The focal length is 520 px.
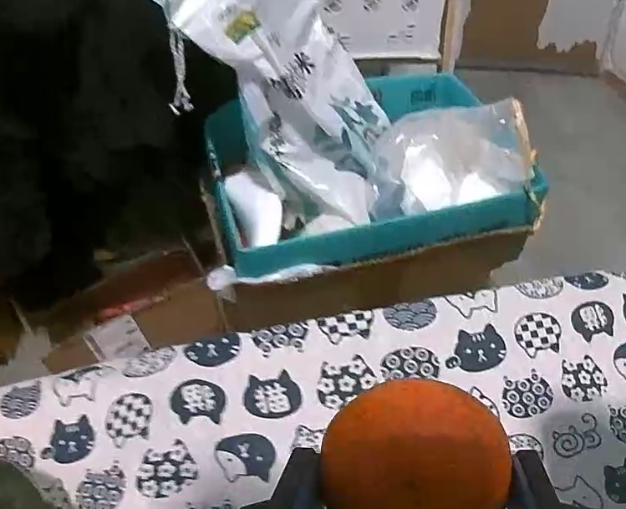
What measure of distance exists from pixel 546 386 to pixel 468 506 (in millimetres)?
286

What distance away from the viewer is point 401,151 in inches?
21.02

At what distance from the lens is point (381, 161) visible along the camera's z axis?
539 millimetres

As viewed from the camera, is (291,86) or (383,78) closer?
(291,86)

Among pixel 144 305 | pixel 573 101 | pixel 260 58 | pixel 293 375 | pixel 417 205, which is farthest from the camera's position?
pixel 573 101

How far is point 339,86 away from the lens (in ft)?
1.96

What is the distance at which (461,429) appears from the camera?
0.10m

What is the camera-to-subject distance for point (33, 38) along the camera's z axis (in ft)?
1.33

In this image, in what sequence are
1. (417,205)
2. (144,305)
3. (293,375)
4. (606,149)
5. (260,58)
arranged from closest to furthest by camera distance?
(293,375), (260,58), (417,205), (144,305), (606,149)

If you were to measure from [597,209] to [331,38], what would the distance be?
0.82m

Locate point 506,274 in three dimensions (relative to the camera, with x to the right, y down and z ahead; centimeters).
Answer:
(36.7, 3.4, 92.9)

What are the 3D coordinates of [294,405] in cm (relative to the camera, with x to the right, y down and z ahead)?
(-1.4, 9.9, 32.9)

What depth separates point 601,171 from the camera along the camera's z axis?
3.897ft

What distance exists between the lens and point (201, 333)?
731 millimetres

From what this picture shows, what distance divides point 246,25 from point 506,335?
0.35 metres

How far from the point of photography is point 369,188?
0.55 metres

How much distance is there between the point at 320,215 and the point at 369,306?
0.12m

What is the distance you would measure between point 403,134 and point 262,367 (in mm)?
303

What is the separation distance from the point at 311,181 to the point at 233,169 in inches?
5.80

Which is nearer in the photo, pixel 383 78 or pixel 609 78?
pixel 383 78

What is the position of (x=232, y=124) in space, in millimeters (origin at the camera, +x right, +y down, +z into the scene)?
(-103, -162, 626)

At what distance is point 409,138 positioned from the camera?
52.8cm

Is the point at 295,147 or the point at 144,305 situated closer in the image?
the point at 295,147
